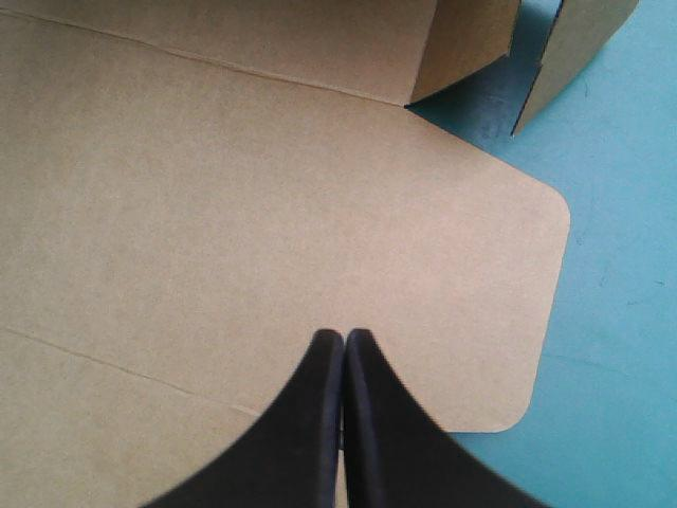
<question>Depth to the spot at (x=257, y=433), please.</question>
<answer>8 centimeters</answer>
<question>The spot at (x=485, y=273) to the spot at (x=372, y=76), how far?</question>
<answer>13 centimeters</answer>
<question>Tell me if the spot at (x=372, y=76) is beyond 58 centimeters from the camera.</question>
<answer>no</answer>
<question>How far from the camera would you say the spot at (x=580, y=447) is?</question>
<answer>25 centimeters</answer>
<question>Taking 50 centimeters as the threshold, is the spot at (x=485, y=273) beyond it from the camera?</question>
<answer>no</answer>
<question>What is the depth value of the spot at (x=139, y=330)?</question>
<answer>28 centimeters</answer>
